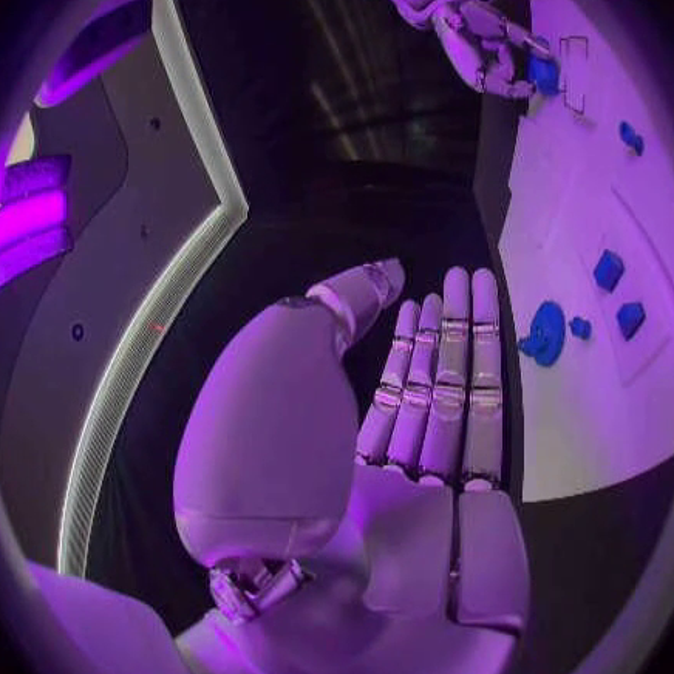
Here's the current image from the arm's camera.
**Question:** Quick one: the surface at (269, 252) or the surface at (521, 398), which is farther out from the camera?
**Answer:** The surface at (269, 252).

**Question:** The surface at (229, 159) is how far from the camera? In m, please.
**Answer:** ~1.39 meters.

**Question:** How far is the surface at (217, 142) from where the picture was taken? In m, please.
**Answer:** ~1.25 meters.

